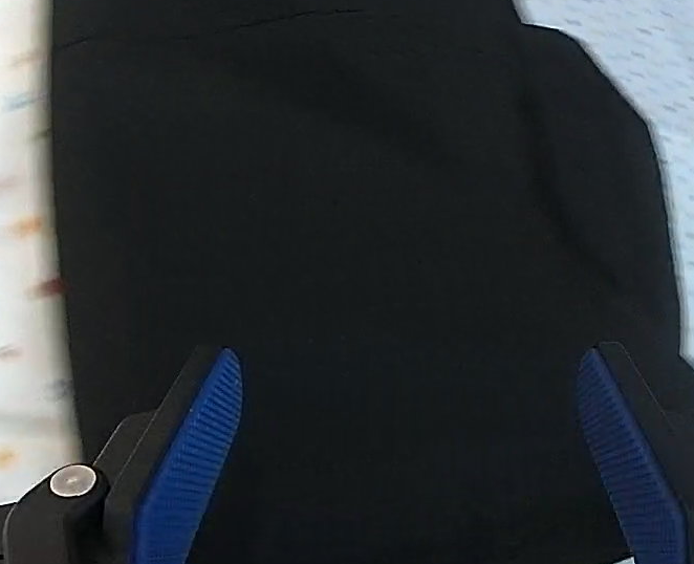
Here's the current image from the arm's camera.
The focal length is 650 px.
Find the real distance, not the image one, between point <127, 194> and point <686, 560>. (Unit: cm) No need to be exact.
About 19 cm
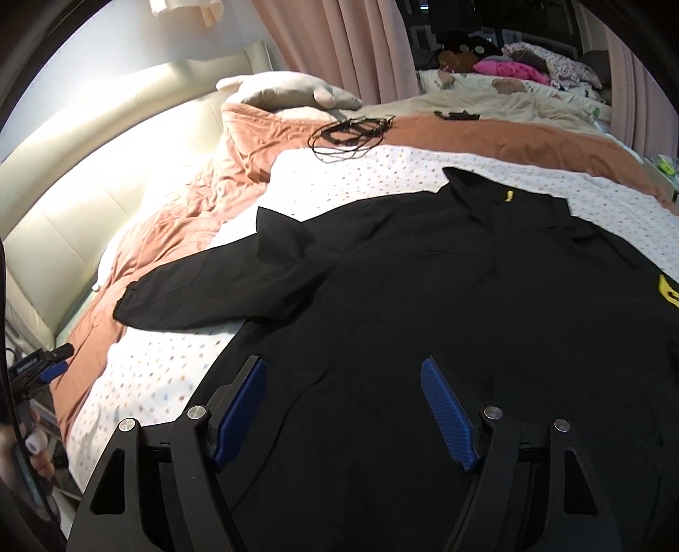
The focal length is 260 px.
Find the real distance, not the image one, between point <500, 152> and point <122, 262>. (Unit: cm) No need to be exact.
About 97 cm
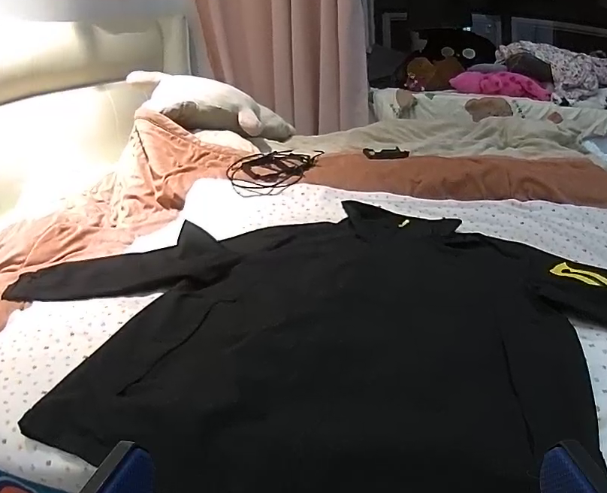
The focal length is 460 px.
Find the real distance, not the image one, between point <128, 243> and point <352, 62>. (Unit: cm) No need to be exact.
About 123 cm
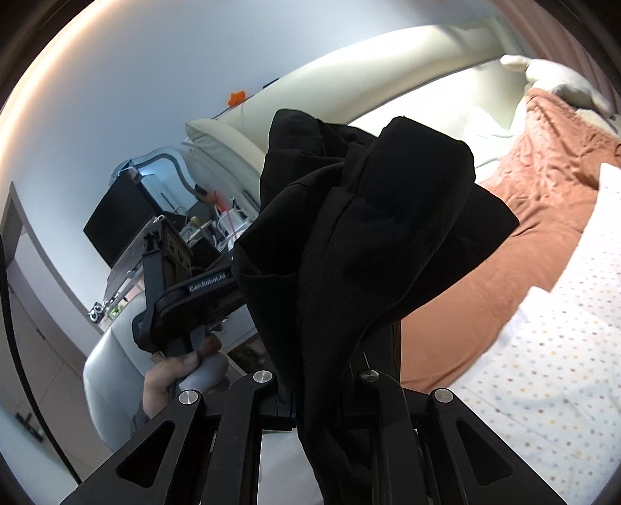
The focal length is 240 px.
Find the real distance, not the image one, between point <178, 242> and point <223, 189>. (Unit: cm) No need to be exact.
About 47 cm
